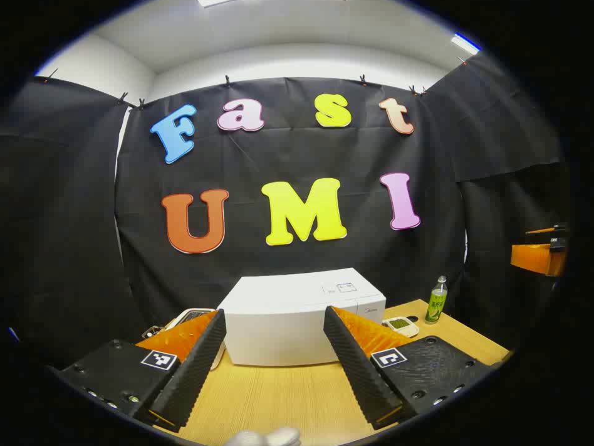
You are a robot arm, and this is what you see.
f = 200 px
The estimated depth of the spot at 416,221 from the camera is 81.4 cm.
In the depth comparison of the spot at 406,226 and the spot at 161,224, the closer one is the spot at 161,224.
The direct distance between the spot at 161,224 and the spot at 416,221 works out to 112.3 cm.
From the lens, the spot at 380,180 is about 82.5 cm away.
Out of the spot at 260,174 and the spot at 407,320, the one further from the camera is the spot at 260,174.
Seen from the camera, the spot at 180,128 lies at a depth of 72.1 cm.
